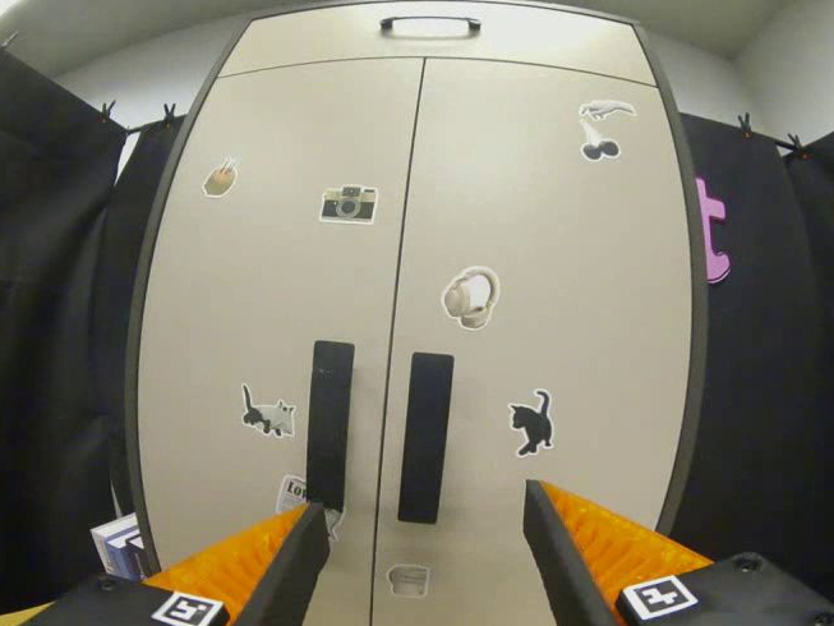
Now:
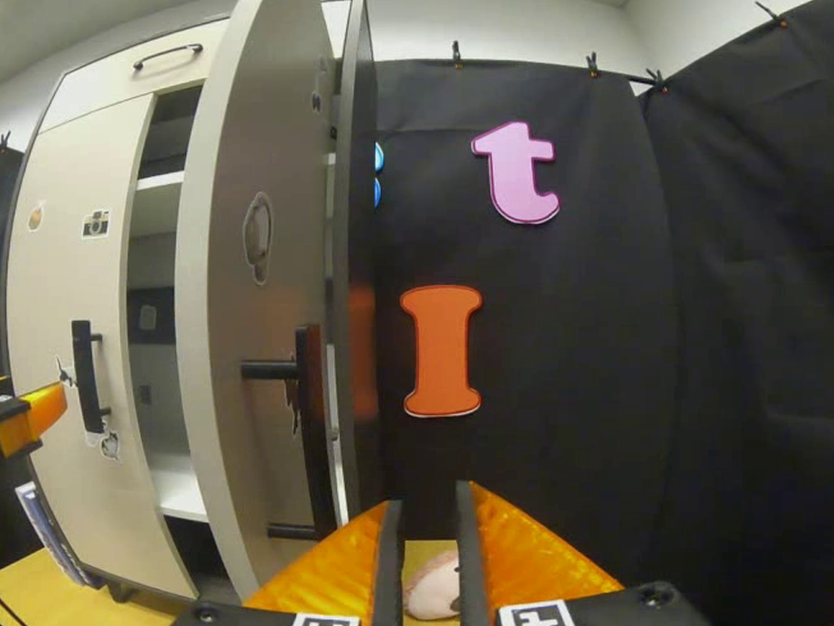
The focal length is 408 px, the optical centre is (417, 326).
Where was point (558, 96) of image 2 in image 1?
[721, 154]
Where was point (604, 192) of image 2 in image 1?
[762, 255]
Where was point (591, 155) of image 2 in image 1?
[752, 217]
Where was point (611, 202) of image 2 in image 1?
[767, 265]
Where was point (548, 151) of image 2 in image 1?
[721, 210]
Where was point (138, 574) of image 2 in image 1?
hidden
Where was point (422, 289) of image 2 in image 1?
hidden
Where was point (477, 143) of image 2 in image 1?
hidden
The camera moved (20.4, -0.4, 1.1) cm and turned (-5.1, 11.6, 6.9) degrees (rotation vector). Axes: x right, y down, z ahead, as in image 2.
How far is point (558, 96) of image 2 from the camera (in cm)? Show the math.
In image 1: (721, 154)
Lens distortion: too large to triangulate
Depth by eye ~ 80.8 cm
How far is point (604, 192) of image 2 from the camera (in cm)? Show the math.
In image 1: (762, 255)
Lens distortion: too large to triangulate
Depth by eye ~ 80.1 cm
